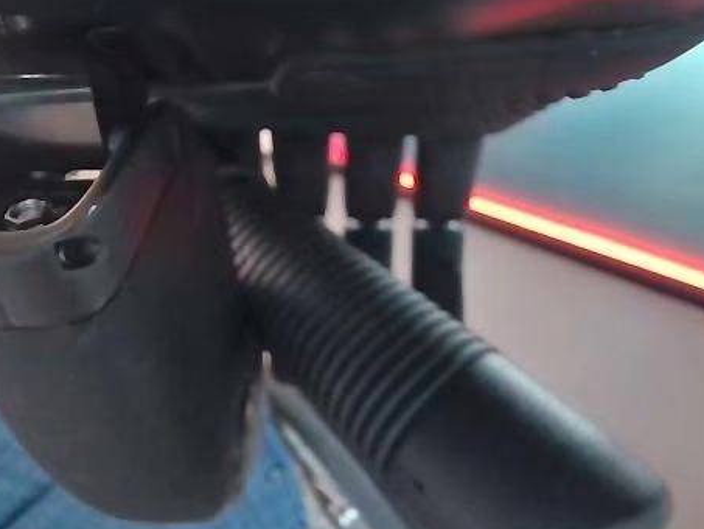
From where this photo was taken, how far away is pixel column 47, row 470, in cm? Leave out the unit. 7.0
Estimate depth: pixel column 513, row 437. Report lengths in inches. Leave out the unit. 2.5
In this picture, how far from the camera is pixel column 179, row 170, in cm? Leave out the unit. 6.1
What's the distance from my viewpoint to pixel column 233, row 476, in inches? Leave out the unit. 3.1
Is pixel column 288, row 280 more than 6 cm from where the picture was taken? yes
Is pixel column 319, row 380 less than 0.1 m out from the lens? yes
